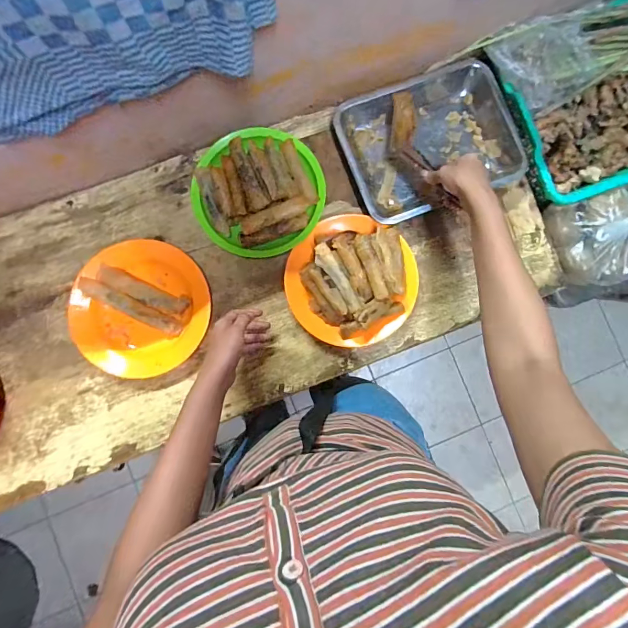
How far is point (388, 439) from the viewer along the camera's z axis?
454 millimetres

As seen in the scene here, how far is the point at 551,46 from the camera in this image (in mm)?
556

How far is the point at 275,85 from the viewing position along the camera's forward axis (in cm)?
54.4

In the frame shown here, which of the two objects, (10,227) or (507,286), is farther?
(10,227)

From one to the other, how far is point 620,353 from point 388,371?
84.5cm

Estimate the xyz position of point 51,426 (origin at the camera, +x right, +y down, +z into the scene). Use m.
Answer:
(-0.408, 0.172, 0.652)

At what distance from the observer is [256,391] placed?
65.2 cm

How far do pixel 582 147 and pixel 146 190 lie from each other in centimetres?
75.5

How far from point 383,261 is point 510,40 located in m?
0.423

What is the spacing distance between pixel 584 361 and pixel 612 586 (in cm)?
151.5

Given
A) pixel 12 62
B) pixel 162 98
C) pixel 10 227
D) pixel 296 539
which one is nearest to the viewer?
pixel 296 539

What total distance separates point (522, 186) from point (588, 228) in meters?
0.131

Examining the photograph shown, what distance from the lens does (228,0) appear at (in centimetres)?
36.5

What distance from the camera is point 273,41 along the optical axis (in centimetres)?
45.4

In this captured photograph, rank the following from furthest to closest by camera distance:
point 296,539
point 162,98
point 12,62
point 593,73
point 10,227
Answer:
point 10,227
point 593,73
point 162,98
point 12,62
point 296,539

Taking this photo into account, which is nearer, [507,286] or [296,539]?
[296,539]

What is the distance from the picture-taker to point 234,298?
64.8cm

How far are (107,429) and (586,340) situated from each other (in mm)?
1538

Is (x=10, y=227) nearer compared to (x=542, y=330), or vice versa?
(x=542, y=330)

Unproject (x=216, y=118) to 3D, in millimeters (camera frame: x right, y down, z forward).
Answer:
(-148, -301, 584)

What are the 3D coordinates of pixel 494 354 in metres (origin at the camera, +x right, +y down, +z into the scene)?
(0.202, 0.044, 0.419)

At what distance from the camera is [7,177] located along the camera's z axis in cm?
71.8

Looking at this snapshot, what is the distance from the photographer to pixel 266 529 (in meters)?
0.253
